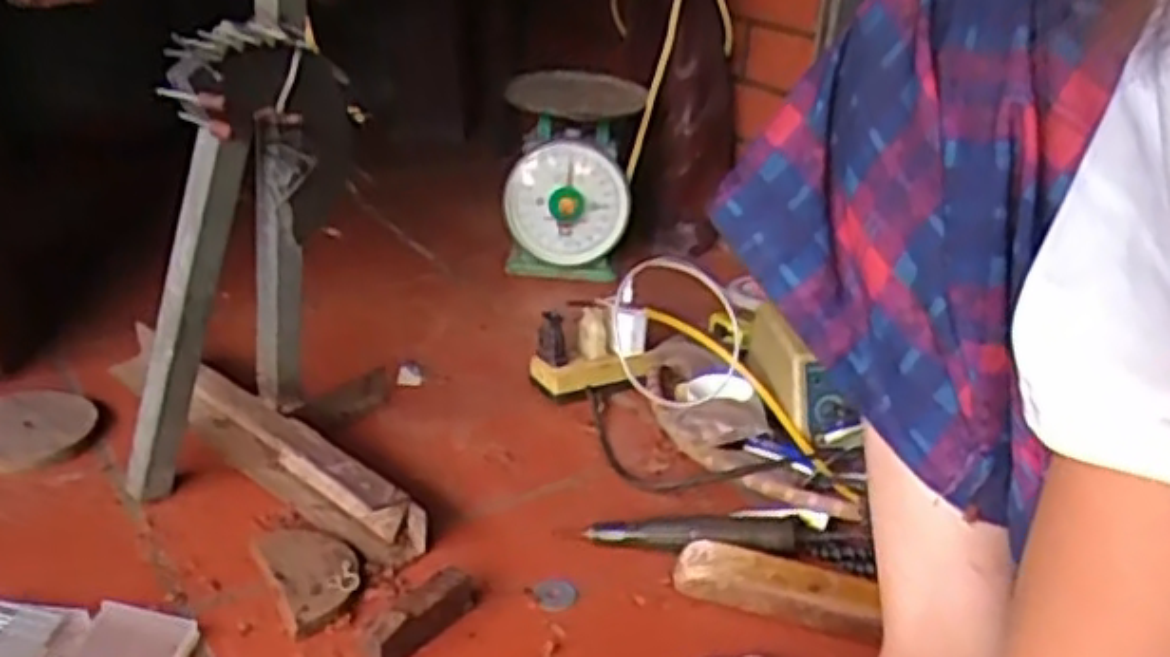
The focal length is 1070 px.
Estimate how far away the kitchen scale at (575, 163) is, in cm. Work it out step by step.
Edges: (575, 70), (575, 280)
Actual size ≈ 23.4 cm
Size in the image = 280 - 70 = 210 px
Depth = focal length × actual size / size in the image = 1070 × 23.4 / 210 = 119.2 cm
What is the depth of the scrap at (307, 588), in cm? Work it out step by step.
Edges: (277, 529), (322, 629)
Actual size ≈ 7.3 cm
Size in the image = √((322 - 277)² + (629 - 529)²) = 110 px
Depth = focal length × actual size / size in the image = 1070 × 7.3 / 110 = 71.0 cm
